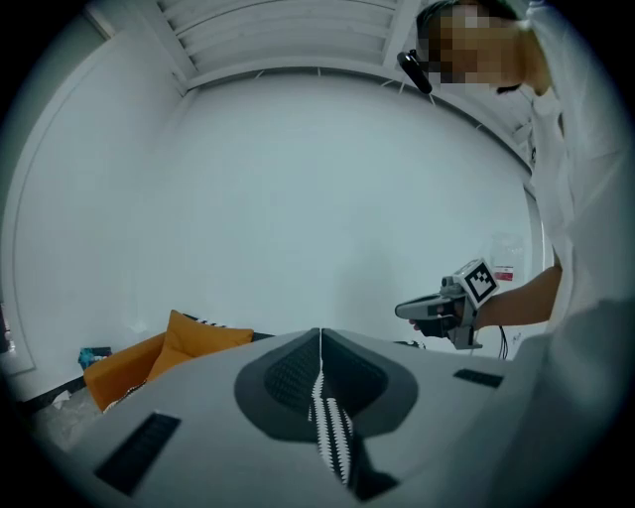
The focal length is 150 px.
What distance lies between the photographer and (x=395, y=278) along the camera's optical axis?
754 millimetres

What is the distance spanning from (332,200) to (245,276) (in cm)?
61.9

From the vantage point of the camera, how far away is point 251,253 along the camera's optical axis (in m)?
0.757

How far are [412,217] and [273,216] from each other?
78.5 cm

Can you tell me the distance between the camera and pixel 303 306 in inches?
29.28

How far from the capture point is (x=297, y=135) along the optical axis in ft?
2.623

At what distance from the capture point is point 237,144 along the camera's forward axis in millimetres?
794

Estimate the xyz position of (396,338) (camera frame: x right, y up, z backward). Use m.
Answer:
(0.443, -0.483, -0.730)

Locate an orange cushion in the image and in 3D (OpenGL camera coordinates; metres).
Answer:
[198,338], at (-0.580, -0.412, -0.555)

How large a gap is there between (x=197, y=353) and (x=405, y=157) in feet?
5.272

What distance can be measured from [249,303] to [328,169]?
2.837 ft

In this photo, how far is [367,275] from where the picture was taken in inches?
29.72

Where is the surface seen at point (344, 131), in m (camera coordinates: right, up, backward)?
(0.170, 0.796, -0.803)

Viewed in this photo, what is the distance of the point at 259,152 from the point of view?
0.792 m

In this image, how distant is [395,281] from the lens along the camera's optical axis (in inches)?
29.66
